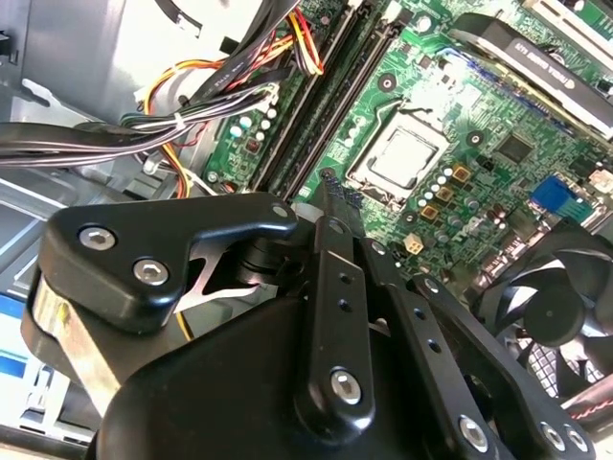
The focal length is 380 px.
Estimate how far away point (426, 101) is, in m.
0.25
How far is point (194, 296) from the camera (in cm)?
9.6
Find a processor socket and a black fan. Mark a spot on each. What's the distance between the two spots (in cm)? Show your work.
Processor socket: pixel (405, 148), depth ≈ 25.9 cm
Black fan: pixel (567, 270), depth ≈ 22.5 cm
Offset across the image ≈ 11.9 cm
Depth offset = 25.9 − 22.5 = 3.4 cm
Total distance = √(offset across the image² + depth offset²) = √(11.9² + 3.4²) = 12.4 cm
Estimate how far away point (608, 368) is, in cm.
18.2
